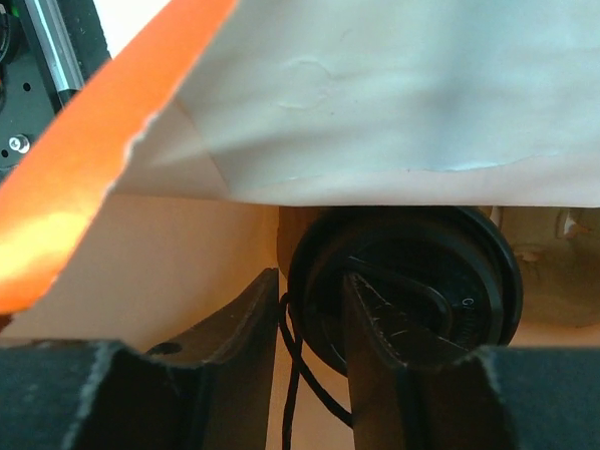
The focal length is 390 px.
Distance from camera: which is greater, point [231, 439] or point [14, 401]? Point [231, 439].
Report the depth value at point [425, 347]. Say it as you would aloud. Seventy-five millimetres.
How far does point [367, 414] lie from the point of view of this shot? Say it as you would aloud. Eighty-three millimetres.
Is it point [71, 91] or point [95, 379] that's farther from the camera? Point [71, 91].
